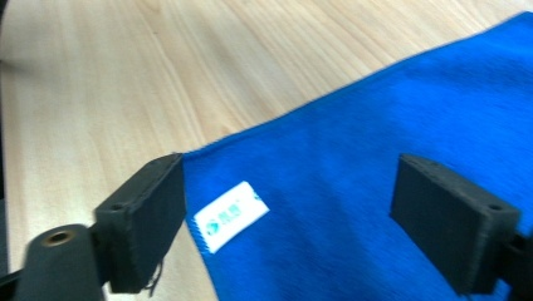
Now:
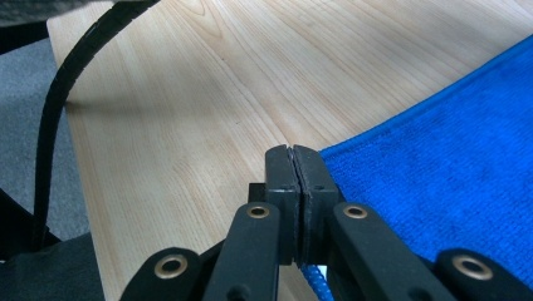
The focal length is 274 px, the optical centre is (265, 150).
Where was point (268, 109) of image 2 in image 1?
[185, 82]
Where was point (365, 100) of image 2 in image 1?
[276, 77]
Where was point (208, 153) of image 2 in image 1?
[122, 120]
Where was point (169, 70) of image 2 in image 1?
[103, 41]
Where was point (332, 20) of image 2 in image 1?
out of view
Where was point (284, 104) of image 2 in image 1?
[201, 78]
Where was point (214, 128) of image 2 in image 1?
[132, 97]
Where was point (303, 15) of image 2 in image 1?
out of view
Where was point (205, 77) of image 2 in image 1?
[135, 49]
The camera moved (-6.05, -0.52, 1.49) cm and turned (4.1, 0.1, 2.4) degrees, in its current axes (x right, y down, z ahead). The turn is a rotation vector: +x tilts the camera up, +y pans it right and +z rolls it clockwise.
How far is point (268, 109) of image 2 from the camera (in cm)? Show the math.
Match in image 1: (185, 82)
Lens distortion: small
Corrected for the turn = (185, 82) rotated by (-4.1, -0.1, -2.4) degrees = (183, 106)
Parallax in x = 183 - 268 = -85 px
Pixels from centre = 183 - 265 = -82 px
Depth = (focal length * move right - pixels from centre * move ahead) / parallax = (274 * (-6.05) - (-82) * 1.49) / (-85) = (-1657.7 - (-122.18)) / (-85) = -1535.52 / (-85) = 18.1 cm
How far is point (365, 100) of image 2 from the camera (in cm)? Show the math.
Match in image 1: (276, 77)
Lens distortion: small
Corrected for the turn = (276, 77) rotated by (-4.1, -0.1, -2.4) degrees = (273, 97)
Parallax in x = 273 - 365 = -92 px
Pixels from centre = 273 - 265 = 8 px
Depth = (focal length * move right - pixels from centre * move ahead) / parallax = (274 * (-6.05) - 8 * 1.49) / (-92) = (-1657.7 - 11.92) / (-92) = -1669.62 / (-92) = 18.1 cm
